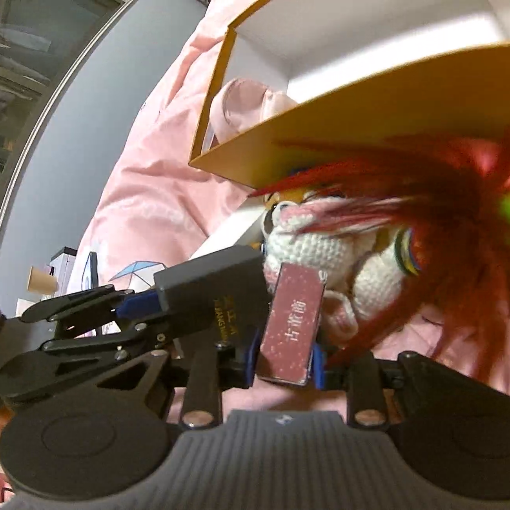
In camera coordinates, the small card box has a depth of 0.127 m.
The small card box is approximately 0.022 m in width.
